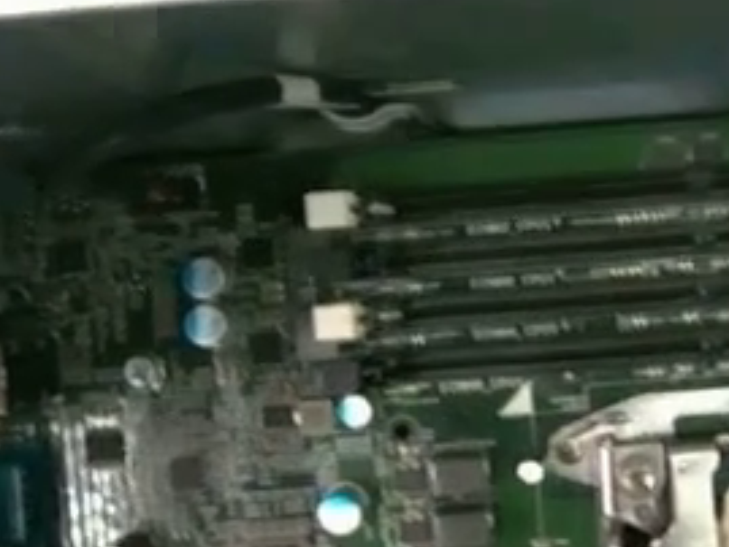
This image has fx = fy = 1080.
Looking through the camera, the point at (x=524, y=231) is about 20.7 cm away.
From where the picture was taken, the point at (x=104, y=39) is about 12.6 cm away.
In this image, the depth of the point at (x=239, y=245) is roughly 21.4 cm.
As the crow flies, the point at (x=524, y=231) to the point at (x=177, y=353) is 7.2 cm.
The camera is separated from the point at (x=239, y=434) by 21.4 cm.
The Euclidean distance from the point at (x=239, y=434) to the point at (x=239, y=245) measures 3.7 cm.
